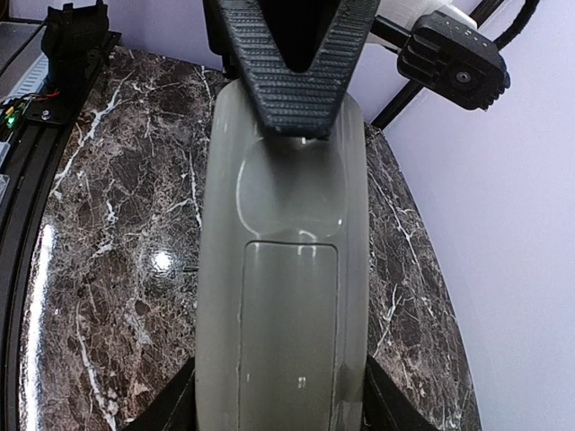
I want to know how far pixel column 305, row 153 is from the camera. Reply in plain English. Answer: Estimated at 8.2 centimetres.
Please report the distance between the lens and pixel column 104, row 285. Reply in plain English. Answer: I'd say 28.4 centimetres.
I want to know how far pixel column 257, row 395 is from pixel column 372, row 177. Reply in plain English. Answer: It's about 62.5 centimetres.
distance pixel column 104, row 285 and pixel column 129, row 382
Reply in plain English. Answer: They're about 10.3 centimetres apart.
